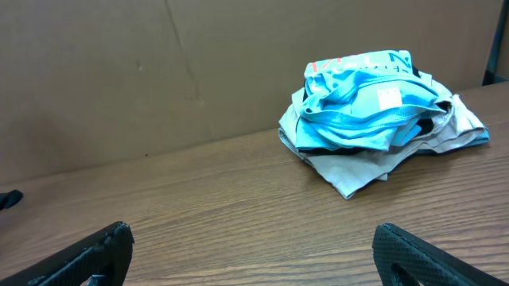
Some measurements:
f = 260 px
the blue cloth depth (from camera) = 0.341 metres
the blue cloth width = 0.229 metres
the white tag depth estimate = 0.327 metres
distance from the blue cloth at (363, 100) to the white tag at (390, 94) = 0.032 metres
